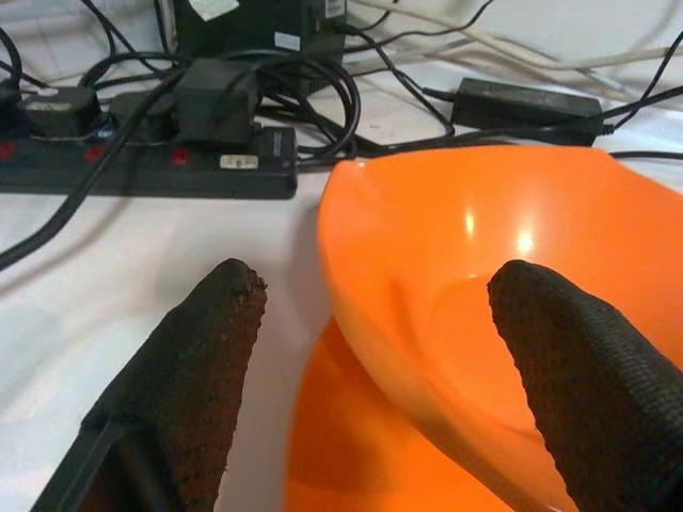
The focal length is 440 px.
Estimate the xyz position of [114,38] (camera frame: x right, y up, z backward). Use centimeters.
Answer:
(-22.6, 22.1, -42.3)

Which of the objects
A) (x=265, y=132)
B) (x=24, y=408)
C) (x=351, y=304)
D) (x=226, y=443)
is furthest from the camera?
(x=265, y=132)

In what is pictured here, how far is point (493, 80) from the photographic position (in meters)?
0.450

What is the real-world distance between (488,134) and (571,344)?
34.9cm

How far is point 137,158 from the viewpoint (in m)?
0.276

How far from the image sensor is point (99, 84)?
415 mm

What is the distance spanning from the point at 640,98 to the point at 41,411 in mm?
492

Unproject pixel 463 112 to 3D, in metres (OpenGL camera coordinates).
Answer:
(0.118, 0.145, -0.416)

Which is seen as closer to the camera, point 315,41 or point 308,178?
point 308,178

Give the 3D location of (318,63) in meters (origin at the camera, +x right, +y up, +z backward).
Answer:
(-0.018, 0.149, -0.323)

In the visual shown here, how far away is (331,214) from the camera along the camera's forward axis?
0.519 feet

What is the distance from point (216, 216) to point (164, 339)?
214 millimetres

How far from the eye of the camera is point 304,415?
0.153m

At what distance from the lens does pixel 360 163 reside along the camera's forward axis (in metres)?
0.192

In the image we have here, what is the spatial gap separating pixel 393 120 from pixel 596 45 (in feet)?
0.661

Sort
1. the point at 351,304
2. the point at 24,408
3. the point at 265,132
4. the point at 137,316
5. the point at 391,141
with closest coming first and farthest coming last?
the point at 351,304
the point at 24,408
the point at 137,316
the point at 265,132
the point at 391,141

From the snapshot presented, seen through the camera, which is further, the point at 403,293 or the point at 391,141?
the point at 391,141

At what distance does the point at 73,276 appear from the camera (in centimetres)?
21.7

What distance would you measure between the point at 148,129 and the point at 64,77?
24.6 centimetres

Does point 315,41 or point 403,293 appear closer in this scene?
point 403,293

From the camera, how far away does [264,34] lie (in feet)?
1.347

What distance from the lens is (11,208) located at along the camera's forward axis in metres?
0.266

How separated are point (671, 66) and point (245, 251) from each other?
1.305 feet
